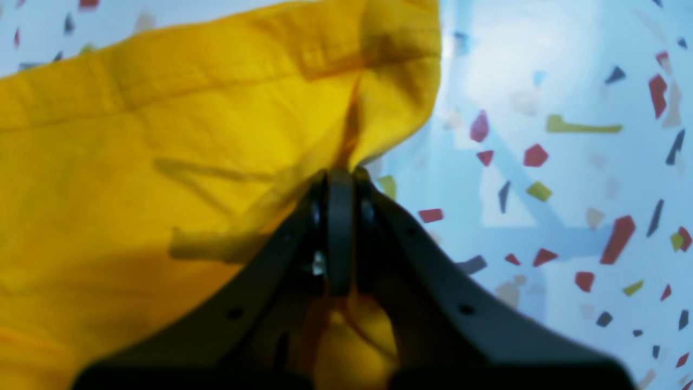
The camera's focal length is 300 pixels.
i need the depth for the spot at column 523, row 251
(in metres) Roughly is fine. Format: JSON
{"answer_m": 0.12}

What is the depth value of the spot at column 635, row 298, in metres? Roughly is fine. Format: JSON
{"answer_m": 0.12}

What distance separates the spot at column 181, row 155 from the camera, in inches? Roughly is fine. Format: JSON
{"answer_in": 4}

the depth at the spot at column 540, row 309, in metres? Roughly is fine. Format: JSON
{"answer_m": 0.12}

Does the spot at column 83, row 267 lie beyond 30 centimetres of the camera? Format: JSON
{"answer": false}

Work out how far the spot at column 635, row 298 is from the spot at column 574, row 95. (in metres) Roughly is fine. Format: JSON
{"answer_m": 0.09}

